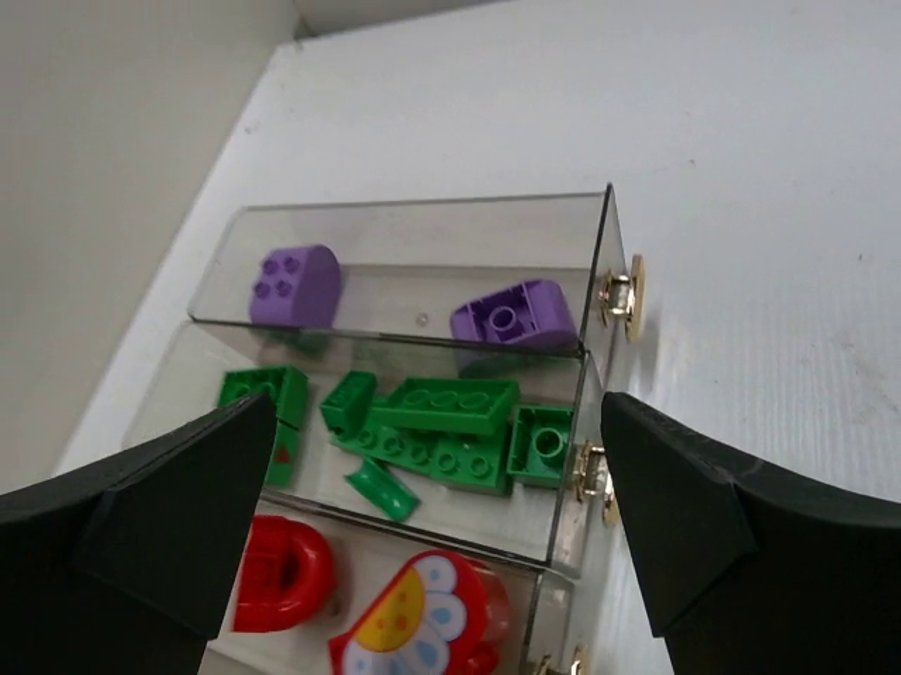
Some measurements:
Which vertical rule-of-thirds line is the purple lego seen at column 299, row 281 nearer to: right or left?
1. right
2. left
Answer: 2
Tallying items from right to left across the image, does the purple lego seen at column 299, row 281 get tallied before the green brick seen at column 539, row 446?
1. yes
2. no
Answer: 2
If the green brick seen at column 539, row 446 were knocked directly away from the red lego seen at column 286, row 584, would it slide toward the left or right edge of the picture?
1. left
2. right
Answer: 2
